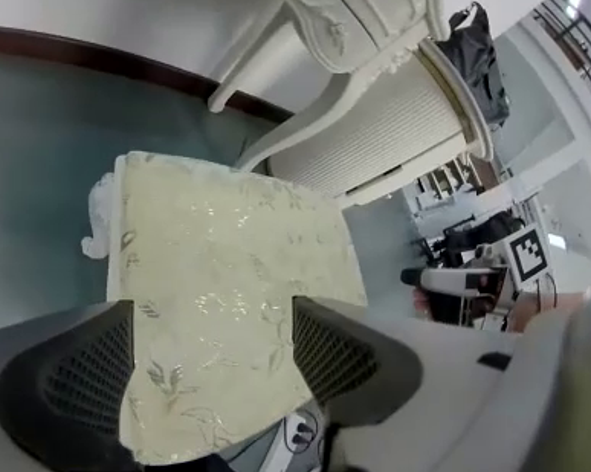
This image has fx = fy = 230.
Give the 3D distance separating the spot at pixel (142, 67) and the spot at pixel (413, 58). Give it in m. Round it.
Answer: 0.90
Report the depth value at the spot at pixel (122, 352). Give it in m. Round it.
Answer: 0.07
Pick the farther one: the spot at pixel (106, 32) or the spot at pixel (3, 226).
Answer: spot at pixel (106, 32)
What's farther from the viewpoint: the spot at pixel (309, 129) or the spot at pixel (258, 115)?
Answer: spot at pixel (258, 115)
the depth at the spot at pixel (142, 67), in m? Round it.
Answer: 0.54
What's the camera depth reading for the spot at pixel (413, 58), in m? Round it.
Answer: 0.59
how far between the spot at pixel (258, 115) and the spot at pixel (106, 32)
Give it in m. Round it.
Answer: 0.82
